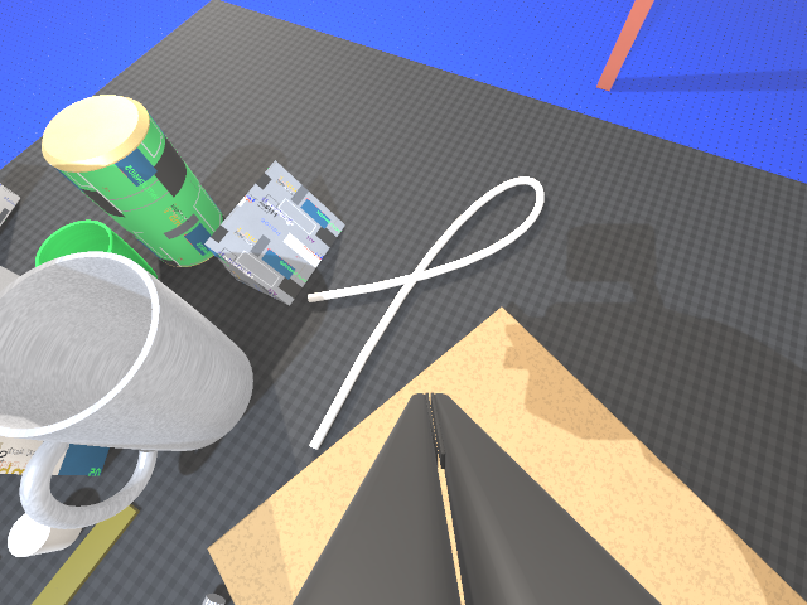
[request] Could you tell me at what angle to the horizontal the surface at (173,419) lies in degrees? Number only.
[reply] 89
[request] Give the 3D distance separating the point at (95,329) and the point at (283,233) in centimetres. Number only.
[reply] 14.1
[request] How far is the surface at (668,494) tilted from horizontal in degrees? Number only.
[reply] 0
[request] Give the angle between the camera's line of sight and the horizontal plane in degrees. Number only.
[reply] 65
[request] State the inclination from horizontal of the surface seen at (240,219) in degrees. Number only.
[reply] 44
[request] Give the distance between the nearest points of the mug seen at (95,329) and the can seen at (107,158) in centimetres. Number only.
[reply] 6.4
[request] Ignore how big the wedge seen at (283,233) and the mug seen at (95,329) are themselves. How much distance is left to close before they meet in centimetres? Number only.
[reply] 4.6
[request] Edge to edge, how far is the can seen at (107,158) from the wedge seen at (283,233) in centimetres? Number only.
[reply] 2.9
